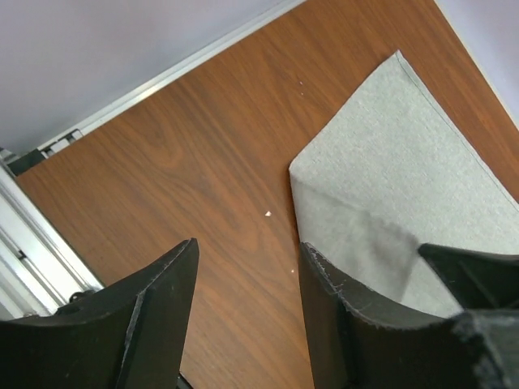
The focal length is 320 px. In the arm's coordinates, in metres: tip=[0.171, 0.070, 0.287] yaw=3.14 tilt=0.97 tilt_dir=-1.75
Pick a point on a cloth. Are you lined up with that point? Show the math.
Cloth: at (390, 180)
Spot straight below the gripper: (202, 237)
Error right in the image ≈ 0.292 m
Error up in the image ≈ 0.089 m
Image right, in the arm's axes = (cos(yaw), sin(yaw)) = (cos(3.14), sin(3.14)) = (-1.000, 0.002)
Image up, in the arm's axes = (-sin(yaw), cos(yaw)) = (-0.002, -1.000)
Move = error right * image right + error up * image up = 0.292 * (-1.000, 0.002) + 0.089 * (-0.002, -1.000) = (-0.292, -0.088) m
Goal = tip + move = (0.171, 0.070) + (-0.292, -0.088) = (-0.121, -0.018) m
Distance to move = sqrt((-0.292)^2 + (-0.088)^2) = 0.305 m
Lined up (within 0.02 m)? 0.305 >= 0.02, so no
